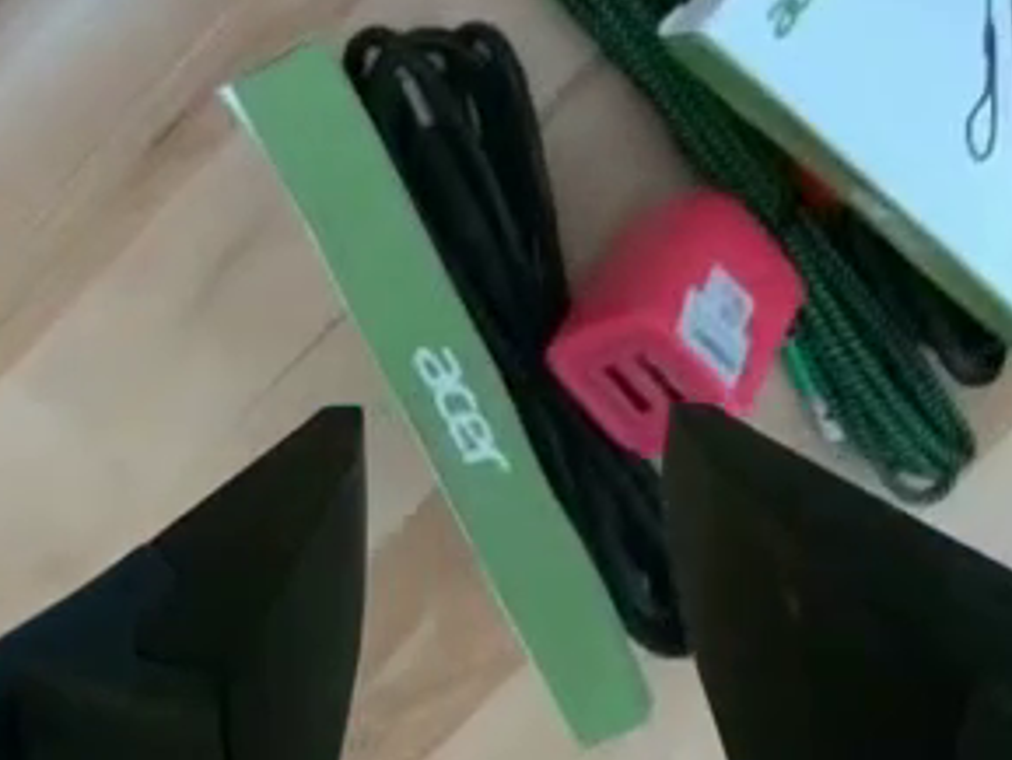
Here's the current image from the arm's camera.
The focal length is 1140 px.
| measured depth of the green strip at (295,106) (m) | 0.159 |
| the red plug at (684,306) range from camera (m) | 0.210 |
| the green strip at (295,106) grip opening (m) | 0.014 |
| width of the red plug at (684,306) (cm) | 4.9 |
